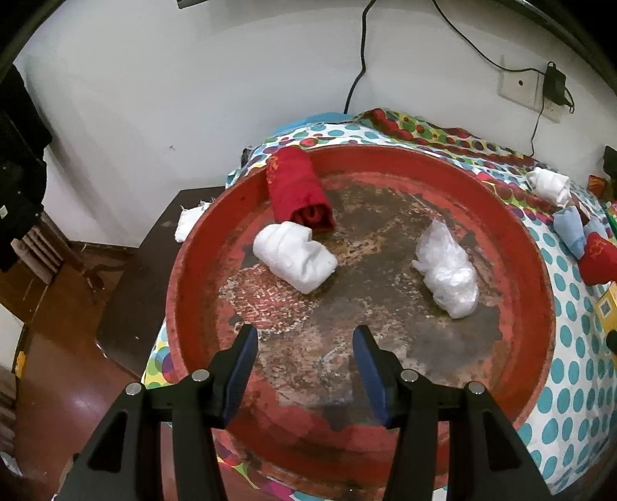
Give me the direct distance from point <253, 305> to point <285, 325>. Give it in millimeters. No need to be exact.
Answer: Approximately 33 millimetres.
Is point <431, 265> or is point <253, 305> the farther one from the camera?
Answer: Point <253, 305>.
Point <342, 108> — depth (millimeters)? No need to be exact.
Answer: Approximately 362 millimetres.
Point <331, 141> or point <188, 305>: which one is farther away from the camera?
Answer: Point <331, 141>.
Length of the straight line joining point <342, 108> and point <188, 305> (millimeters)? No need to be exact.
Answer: Approximately 405 millimetres.
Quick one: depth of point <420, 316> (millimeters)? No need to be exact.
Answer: Approximately 165 millimetres.
